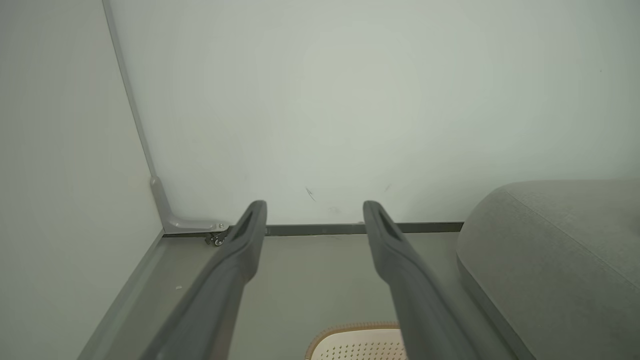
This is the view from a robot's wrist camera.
In this photo, of the surface at (61, 257) and the surface at (141, 58), the more distant one is the surface at (141, 58).
From where the picture was taken, the surface at (287, 211) is about 88.7 cm away.
The distance from the camera to the surface at (432, 253) exceeds that to the surface at (472, 288) by 20.0 cm.
Between the surface at (291, 130) and the surface at (287, 211), the distance is 30.1 cm.
The camera's distance to the surface at (291, 130) comes out to 75.4 cm.
The surface at (87, 223) appears at a camera distance of 50.8 cm.
The straight-line distance between the surface at (87, 223) and the surface at (432, 253) is 98.1 cm.
